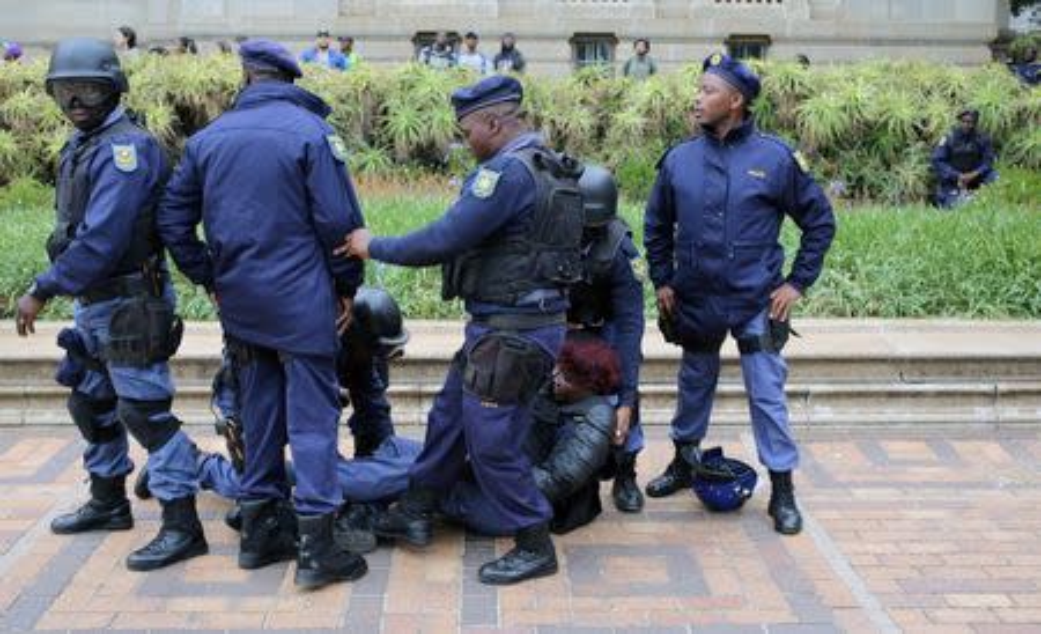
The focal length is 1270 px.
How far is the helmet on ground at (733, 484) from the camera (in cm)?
526.2
